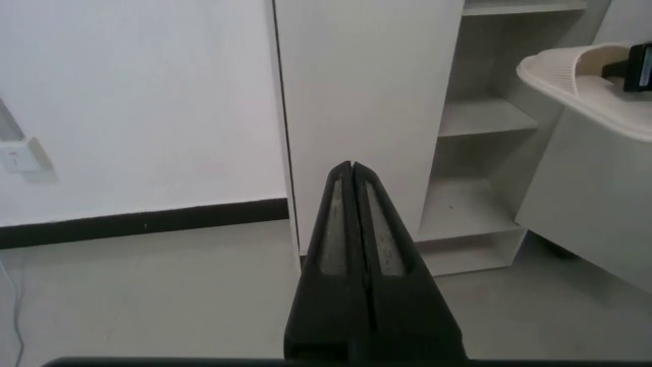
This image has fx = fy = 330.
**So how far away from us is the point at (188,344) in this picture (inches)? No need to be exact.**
~29in

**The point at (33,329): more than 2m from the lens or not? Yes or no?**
no

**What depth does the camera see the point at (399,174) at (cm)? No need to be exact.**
~65cm

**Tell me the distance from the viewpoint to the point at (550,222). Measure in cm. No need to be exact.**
~76cm

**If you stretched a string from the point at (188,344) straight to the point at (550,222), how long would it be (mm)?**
~870mm

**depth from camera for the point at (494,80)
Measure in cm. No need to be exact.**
~86cm

